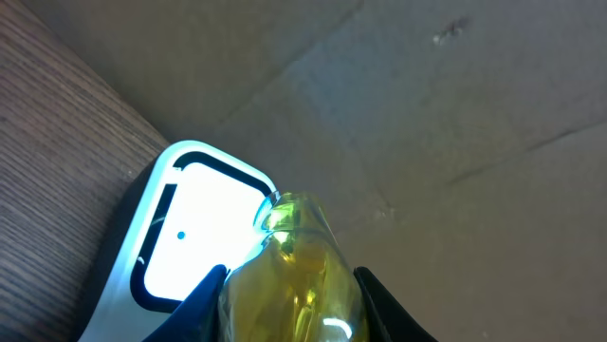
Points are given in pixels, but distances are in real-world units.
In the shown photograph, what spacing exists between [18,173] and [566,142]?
1.095 feet

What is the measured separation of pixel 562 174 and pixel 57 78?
1.175ft

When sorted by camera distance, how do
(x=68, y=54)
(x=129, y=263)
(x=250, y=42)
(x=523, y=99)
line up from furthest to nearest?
1. (x=68, y=54)
2. (x=250, y=42)
3. (x=523, y=99)
4. (x=129, y=263)

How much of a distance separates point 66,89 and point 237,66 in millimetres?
126

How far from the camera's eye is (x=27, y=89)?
0.205m

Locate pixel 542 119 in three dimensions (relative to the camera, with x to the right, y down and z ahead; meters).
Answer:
(0.148, -0.031, 0.186)

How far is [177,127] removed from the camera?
0.912ft

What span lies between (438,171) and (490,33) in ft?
0.315

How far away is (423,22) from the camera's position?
6.96 inches

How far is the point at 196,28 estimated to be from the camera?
22.1 centimetres

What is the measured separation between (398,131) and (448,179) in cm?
5.3

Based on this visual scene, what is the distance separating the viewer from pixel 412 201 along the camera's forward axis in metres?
0.250

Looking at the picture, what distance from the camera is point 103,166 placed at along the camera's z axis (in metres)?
0.218

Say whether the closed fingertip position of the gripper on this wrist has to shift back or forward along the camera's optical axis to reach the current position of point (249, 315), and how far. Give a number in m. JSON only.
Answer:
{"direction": "back", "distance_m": 0.018}

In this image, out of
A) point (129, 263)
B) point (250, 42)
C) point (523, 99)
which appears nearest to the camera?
point (129, 263)

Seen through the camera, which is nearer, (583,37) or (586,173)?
(583,37)

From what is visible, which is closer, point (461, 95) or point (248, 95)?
point (461, 95)

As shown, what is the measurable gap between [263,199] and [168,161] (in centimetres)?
5.9

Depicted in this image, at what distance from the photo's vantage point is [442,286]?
294 mm

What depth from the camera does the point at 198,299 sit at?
2.80 inches

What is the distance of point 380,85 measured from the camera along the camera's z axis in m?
0.205

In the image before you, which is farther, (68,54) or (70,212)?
(68,54)

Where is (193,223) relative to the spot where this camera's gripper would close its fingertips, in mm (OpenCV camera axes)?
(-56, -7, 65)

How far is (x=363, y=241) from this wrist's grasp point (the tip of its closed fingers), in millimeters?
209

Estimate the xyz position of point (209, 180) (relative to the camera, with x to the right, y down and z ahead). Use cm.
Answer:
(-5.0, 0.6, 16.8)

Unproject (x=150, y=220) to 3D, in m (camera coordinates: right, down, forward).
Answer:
(-0.072, 0.025, 0.147)

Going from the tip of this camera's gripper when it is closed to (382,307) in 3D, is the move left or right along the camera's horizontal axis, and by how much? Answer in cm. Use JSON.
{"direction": "right", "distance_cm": 1.8}
